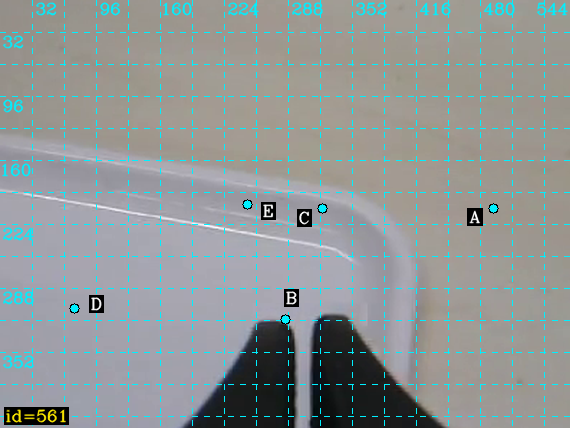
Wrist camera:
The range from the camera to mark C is 10.2 inches.
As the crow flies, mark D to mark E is 2.8 inches.
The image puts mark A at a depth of 10.5 inches.
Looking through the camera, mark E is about 10.4 inches away.
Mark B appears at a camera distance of 9.5 inches.
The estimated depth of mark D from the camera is 9.7 inches.
